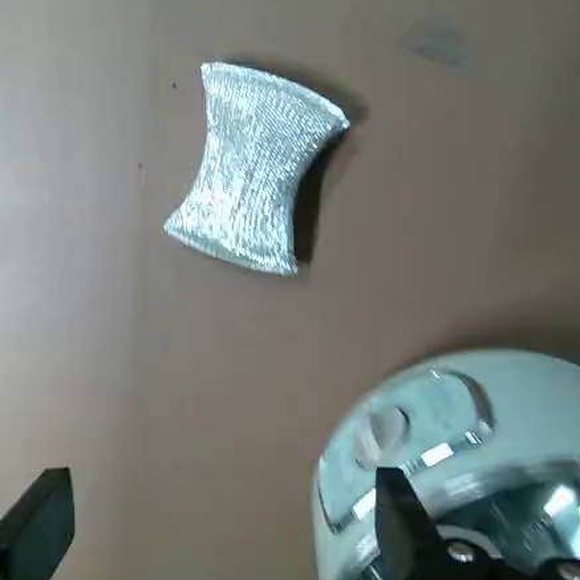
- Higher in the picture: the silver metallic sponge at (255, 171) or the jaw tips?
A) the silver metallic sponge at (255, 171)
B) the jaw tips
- A
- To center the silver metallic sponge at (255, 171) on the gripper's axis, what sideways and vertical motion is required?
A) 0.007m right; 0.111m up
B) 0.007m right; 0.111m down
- A
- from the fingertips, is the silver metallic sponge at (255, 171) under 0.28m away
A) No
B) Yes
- B
